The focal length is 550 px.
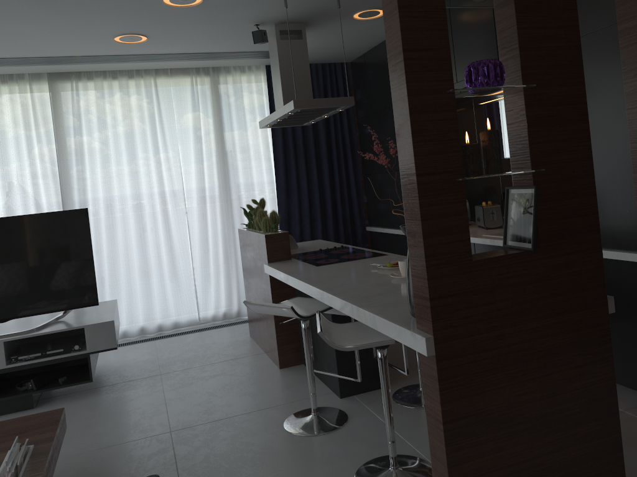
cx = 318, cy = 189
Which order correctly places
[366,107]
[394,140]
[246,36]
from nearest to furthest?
[246,36] → [394,140] → [366,107]

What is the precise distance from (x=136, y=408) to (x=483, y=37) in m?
3.33

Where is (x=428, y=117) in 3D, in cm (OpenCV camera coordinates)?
(35, -23, 178)

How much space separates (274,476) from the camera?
247cm

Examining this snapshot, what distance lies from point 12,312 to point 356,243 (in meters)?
3.38

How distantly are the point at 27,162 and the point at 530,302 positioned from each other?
4.68 m

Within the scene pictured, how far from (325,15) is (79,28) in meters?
1.76

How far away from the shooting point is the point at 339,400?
127 inches

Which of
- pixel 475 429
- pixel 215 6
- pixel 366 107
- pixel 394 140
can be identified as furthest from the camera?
pixel 366 107

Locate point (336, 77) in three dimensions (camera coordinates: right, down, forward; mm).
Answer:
(199, -1218, 5955)

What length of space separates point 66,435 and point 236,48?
324 centimetres

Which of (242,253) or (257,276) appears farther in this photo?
(242,253)

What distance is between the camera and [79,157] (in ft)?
16.7

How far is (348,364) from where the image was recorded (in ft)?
10.8

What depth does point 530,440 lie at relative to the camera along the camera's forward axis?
1.87 m

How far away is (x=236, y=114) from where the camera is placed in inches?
222

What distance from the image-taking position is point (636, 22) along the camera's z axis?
2495 millimetres

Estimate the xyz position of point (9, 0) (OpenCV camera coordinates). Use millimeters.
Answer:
(-1819, -1110, 3229)

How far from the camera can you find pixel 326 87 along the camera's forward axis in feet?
19.4

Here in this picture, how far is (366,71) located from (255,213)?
210cm

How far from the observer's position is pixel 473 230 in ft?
14.8

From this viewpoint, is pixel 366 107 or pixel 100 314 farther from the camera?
pixel 366 107

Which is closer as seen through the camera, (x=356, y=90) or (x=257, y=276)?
(x=257, y=276)
